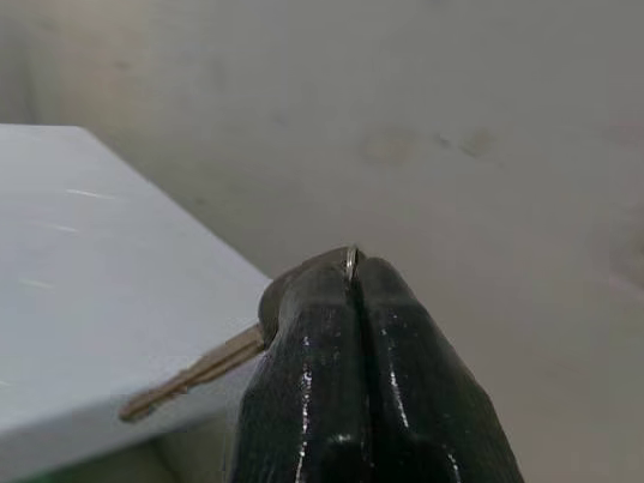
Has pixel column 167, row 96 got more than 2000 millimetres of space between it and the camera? no
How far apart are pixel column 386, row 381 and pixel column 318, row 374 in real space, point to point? Around 9 millimetres, point to point.
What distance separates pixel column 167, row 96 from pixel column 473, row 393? Just about 914 millimetres.
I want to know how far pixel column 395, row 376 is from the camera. Looks like 64 millimetres.
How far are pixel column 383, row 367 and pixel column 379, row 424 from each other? Approximately 8 millimetres.
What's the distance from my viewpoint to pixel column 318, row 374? Looks like 62 millimetres.
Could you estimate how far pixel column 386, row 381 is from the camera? I'd estimate 64 millimetres.
